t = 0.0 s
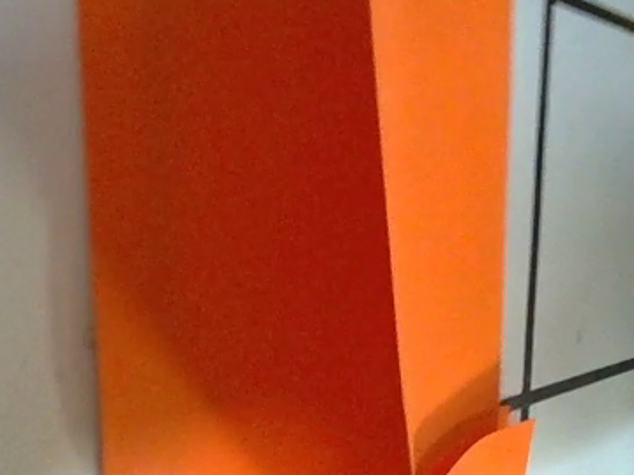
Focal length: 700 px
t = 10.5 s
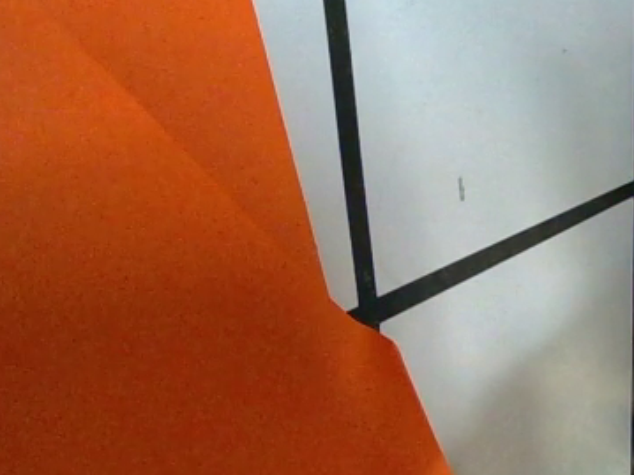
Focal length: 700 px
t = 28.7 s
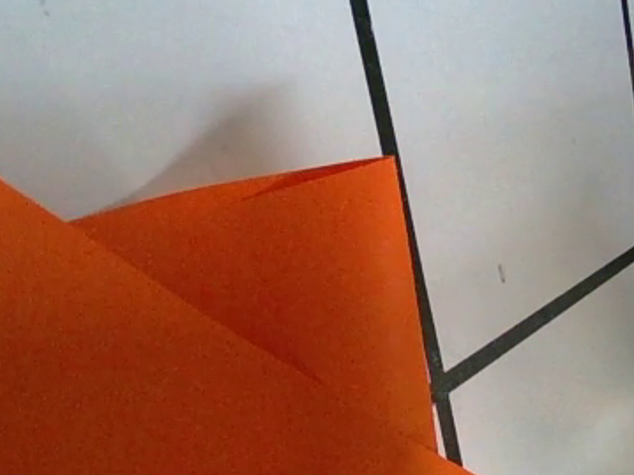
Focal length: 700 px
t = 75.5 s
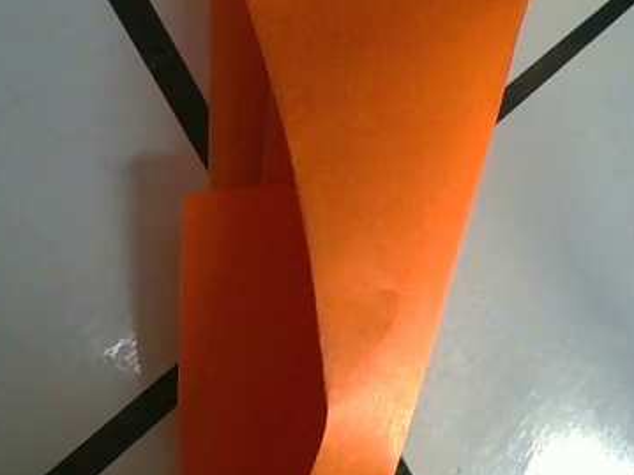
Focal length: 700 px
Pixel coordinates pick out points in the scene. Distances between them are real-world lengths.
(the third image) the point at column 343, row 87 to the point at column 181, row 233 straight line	4 centimeters.
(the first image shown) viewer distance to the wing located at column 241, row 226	11 centimeters.
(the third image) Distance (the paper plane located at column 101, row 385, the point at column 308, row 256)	3 centimeters.
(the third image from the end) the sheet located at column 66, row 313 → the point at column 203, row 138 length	2 centimeters.
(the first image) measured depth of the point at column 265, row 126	11 centimeters.
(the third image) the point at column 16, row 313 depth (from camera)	7 centimeters.
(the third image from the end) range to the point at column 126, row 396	7 centimeters.
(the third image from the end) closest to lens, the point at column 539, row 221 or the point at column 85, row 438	The point at column 85, row 438.
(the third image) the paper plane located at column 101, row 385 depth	7 centimeters.
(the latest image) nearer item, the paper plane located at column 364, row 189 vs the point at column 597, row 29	The paper plane located at column 364, row 189.
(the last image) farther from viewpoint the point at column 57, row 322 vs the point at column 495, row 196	The point at column 495, row 196.
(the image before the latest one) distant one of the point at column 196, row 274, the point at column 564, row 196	The point at column 564, row 196.
